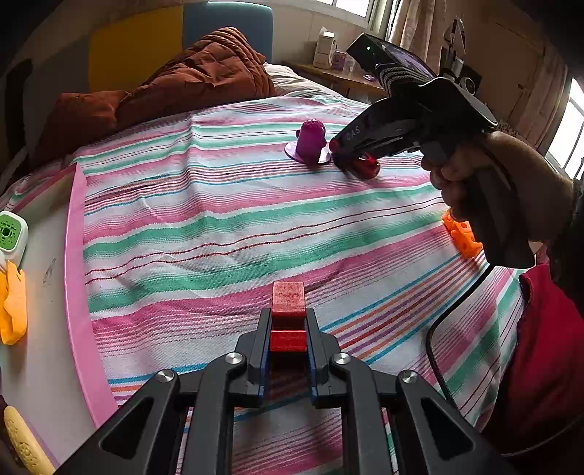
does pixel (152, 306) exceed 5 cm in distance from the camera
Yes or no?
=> yes
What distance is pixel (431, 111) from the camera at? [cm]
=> 9.6 cm
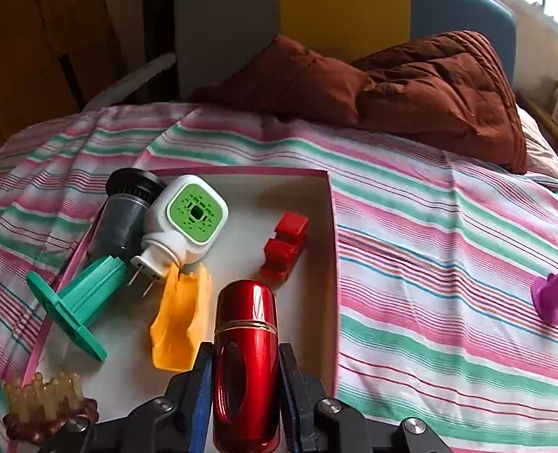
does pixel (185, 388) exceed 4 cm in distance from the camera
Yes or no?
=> yes
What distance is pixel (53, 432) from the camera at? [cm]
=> 7.6 cm
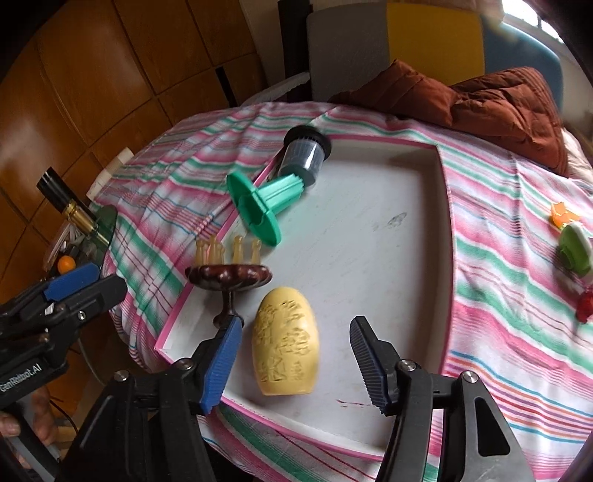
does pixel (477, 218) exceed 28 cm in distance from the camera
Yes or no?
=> no
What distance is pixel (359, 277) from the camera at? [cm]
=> 17.2 cm
